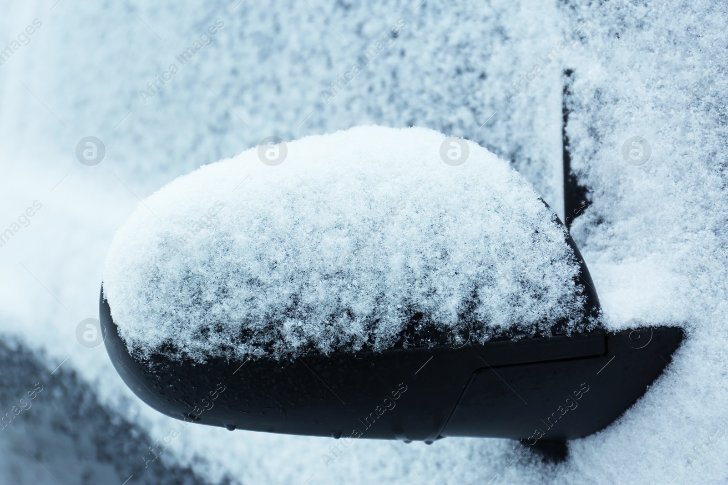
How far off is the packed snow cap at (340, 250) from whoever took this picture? It's about 25.5 centimetres away.
